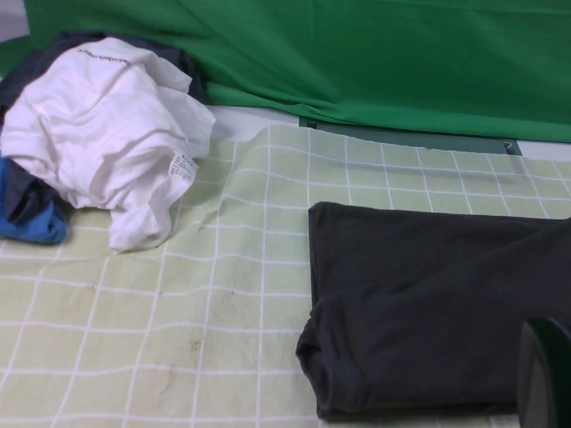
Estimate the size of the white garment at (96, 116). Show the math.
Real size: about 17.1 cm
Edge pixels: (45, 73), (185, 191)
Size in the image = sqrt((185 - 45)^2 + (191 - 73)^2) = 183 px
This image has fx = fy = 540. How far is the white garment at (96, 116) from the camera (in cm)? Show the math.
Distance = focal length * real size / size in the image = 540 * 17.1 / 183 = 50.5 cm
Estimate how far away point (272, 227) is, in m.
0.56
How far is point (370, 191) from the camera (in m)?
0.62
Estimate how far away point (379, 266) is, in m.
0.54
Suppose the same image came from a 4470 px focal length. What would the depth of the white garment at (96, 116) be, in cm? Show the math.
Distance = focal length * real size / size in the image = 4470 * 17.1 / 183 = 417.7 cm
